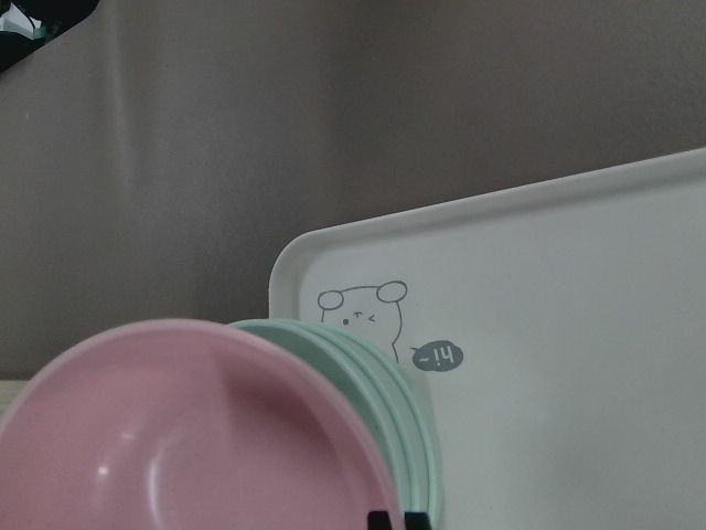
What is the depth value of the spot at pixel (666, 456)?
21.4 cm
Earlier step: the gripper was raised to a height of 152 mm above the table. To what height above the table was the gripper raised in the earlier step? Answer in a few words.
152 mm
Compute the depth of the pink bowl at pixel (188, 442) in camera coordinates.
20.0 cm
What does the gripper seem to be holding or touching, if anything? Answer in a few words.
The rim of the pink bowl
Looking at this photo, is the spot at pixel (648, 466) or the spot at pixel (179, 189) farther from where the picture was taken?
The spot at pixel (179, 189)
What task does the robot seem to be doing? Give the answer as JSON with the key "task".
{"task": "stacking or unstacking bowls"}
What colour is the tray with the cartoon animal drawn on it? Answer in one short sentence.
The tray is white.
